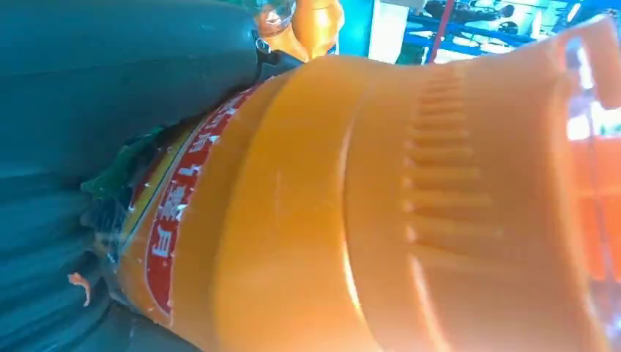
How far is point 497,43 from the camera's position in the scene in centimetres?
259.4

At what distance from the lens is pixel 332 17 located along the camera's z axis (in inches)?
16.44
